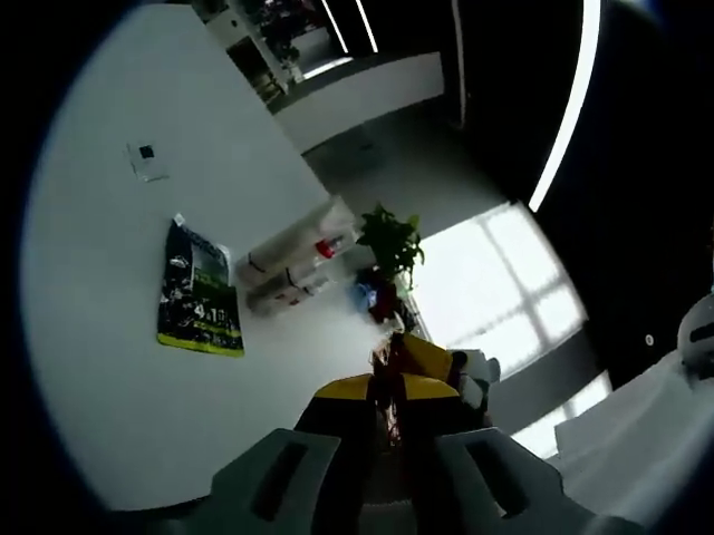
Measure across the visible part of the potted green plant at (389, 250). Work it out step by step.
Real span ≈ 26.9 cm
Edges: (383, 276), (398, 220)
Span in the image = √((398 − 383)² + (276 − 220)²) = 58 px
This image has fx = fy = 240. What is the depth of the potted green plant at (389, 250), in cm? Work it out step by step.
Depth = focal length × real span ÷ span in the image = 240 × 26.9 ÷ 58 = 111.3 cm
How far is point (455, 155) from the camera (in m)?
2.774
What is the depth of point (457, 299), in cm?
233.4
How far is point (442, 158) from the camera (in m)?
2.788
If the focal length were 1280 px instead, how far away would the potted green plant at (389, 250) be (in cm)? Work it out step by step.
Depth = focal length × real span ÷ span in the image = 1280 × 26.9 ÷ 58 = 593.7 cm
